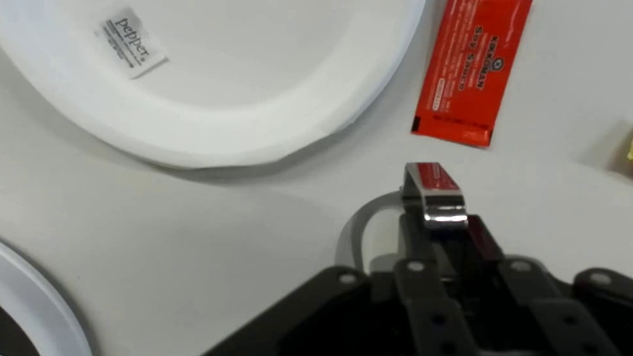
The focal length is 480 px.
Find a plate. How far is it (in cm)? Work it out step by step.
Pixel: (281, 32)
Opposite edges: (13, 62), (399, 62)
Size in pixels = 399 - 13 = 386 px
Real size ≈ 19.6 cm
Distance = focal length * real size / size in pixels = 480 * 19.6 / 386 = 24.4 cm
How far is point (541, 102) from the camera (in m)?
0.280
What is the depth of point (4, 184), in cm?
28.4
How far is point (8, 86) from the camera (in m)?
0.264
